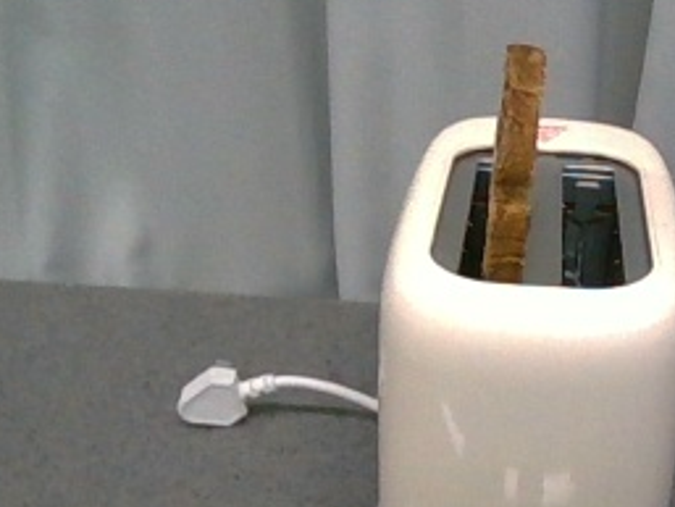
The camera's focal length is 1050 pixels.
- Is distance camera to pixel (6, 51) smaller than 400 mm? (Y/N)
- N
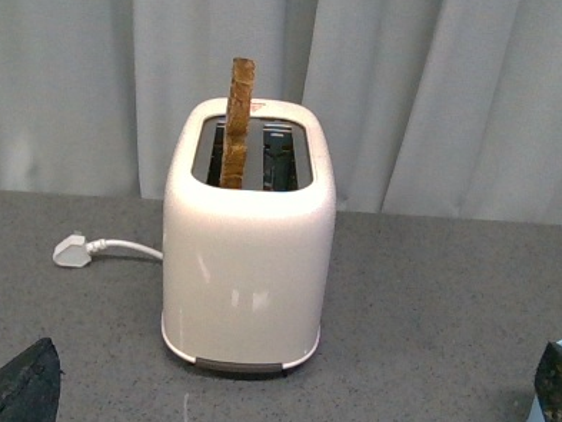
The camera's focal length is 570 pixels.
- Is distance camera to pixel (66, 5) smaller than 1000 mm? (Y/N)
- Y
